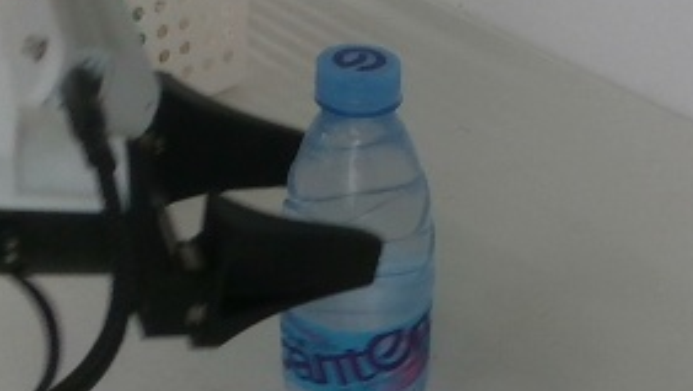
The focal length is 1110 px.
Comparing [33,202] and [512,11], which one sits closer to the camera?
[33,202]

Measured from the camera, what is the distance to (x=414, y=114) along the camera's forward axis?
2.291ft

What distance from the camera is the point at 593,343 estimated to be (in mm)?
522

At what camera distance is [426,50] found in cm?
76.6

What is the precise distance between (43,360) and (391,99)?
0.225m

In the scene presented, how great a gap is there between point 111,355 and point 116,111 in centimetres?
8.4

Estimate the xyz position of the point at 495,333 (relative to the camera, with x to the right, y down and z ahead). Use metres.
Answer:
(0.071, 0.066, 0.528)

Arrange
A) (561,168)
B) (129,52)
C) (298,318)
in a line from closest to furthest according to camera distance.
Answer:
(129,52) → (298,318) → (561,168)

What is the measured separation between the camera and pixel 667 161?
0.652 m

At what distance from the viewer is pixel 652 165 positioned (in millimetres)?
648

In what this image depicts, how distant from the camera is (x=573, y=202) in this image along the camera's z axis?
61.7 cm

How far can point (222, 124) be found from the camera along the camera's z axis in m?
0.443

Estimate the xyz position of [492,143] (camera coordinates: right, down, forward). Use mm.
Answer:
(88, -31, 669)

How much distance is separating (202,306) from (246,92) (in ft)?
1.214

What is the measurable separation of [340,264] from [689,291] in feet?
0.786

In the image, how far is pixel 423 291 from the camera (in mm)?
440

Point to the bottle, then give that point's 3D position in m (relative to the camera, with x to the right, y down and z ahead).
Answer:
[401, 220], at (0.021, 0.009, 0.414)

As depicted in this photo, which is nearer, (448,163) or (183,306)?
(183,306)
